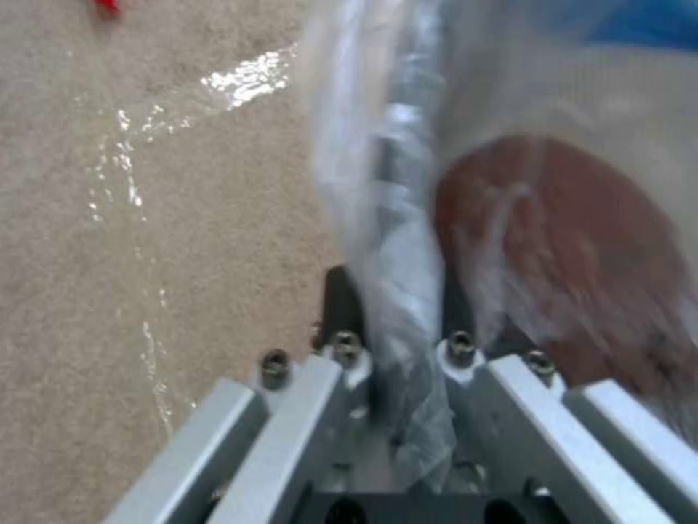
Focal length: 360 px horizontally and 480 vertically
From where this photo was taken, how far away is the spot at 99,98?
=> About 14.1 in.
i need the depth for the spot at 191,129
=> About 14.4 in.
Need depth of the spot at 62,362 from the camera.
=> About 11.4 in.
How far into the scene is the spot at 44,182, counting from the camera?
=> About 12.8 in.
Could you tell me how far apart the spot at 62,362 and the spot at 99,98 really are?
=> About 7.8 in.
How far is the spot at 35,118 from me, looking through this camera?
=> About 13.5 in.
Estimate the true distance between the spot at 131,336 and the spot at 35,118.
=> About 7.7 in.
